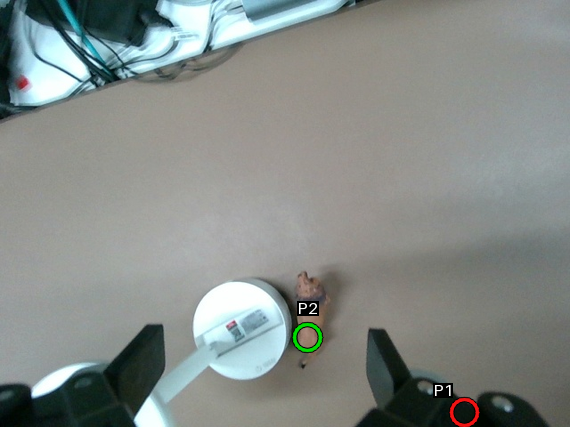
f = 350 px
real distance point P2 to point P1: 296 millimeters
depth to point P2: 384 millimeters
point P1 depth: 100 millimeters
